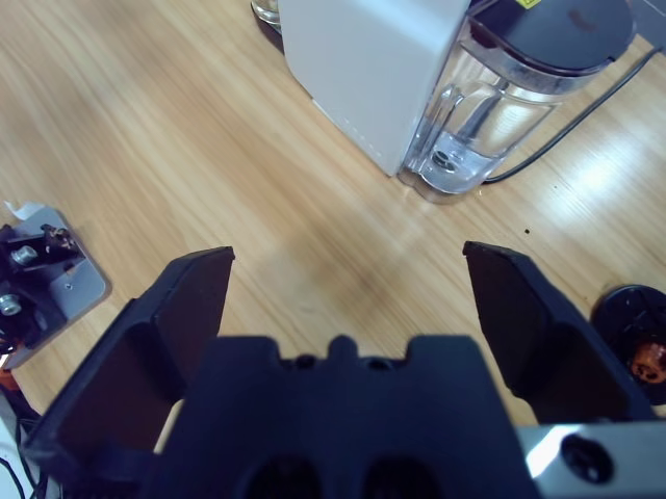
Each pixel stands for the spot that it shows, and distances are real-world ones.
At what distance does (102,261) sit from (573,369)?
0.346 metres

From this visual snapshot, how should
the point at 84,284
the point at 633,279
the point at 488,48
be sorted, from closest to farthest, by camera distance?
the point at 488,48, the point at 84,284, the point at 633,279

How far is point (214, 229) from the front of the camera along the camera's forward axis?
0.295 m

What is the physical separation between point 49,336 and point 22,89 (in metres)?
0.284

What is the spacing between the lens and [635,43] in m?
0.387

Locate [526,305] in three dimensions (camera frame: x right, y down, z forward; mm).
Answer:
(50, 11, 83)

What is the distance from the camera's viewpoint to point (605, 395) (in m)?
0.062

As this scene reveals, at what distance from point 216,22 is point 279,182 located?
8.81 inches

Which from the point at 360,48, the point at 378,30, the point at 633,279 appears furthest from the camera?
the point at 633,279

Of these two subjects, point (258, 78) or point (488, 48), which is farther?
point (258, 78)

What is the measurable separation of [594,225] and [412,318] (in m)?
0.219

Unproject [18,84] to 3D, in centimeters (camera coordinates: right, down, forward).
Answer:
(-36.2, -20.1, 32.5)

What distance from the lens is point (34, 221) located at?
0.908 feet

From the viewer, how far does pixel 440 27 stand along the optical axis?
171 mm

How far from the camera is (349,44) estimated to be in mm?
233

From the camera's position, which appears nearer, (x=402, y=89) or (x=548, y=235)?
(x=402, y=89)

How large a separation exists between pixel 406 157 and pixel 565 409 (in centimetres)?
24.6

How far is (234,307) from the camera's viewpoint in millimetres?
278

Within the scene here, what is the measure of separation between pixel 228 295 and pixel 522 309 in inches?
9.78

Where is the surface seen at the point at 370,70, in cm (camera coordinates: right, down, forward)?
(2.2, -14.6, 23.2)

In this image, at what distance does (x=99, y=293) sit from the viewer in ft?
0.878

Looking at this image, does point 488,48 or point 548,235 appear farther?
point 548,235

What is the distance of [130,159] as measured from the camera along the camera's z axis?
1.012 ft
